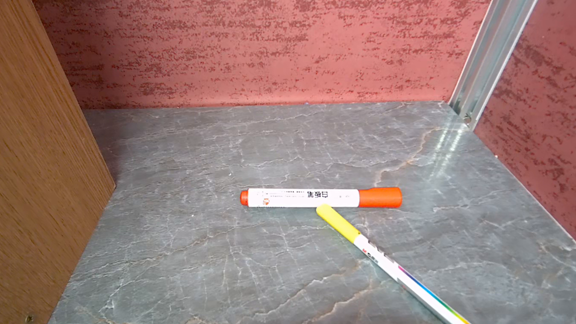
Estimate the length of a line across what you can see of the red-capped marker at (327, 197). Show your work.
Actual size ≈ 14.5 cm
Endpoints: (240, 197), (402, 197)
Size in pixels = 402 − 240 = 162 px
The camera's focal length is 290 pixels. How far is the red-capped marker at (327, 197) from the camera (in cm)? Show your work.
Depth = focal length × actual size ÷ size in pixels = 290 × 14.5 ÷ 162 = 26.0 cm
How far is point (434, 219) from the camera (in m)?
0.26
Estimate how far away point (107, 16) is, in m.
0.37
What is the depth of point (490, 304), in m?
0.20
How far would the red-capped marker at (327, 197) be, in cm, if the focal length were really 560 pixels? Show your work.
Depth = focal length × actual size ÷ size in pixels = 560 × 14.5 ÷ 162 = 50.1 cm
